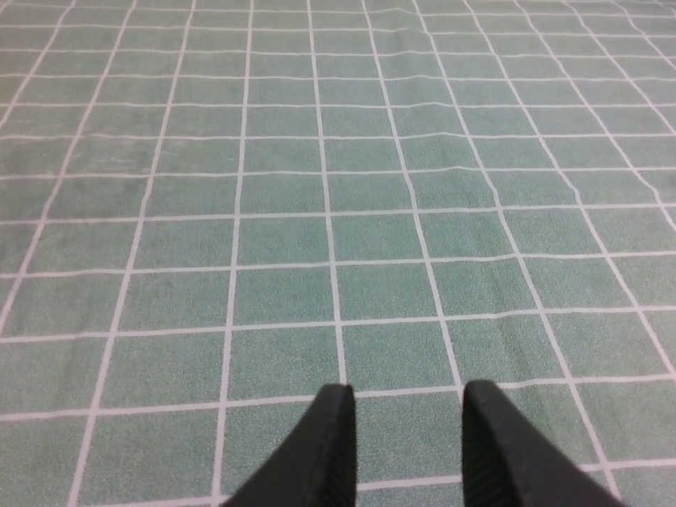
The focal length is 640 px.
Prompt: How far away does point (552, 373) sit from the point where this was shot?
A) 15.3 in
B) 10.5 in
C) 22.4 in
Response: B

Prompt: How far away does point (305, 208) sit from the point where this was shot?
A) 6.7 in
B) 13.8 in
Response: B

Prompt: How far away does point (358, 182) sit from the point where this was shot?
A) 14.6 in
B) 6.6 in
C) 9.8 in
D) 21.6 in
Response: A

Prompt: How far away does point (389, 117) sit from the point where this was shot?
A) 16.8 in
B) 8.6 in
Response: A

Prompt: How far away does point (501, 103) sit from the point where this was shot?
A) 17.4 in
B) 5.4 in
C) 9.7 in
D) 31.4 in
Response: A

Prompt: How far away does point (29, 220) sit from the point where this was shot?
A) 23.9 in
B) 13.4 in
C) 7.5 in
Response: B

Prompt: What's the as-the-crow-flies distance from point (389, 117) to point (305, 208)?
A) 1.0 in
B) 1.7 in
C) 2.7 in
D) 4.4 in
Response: D

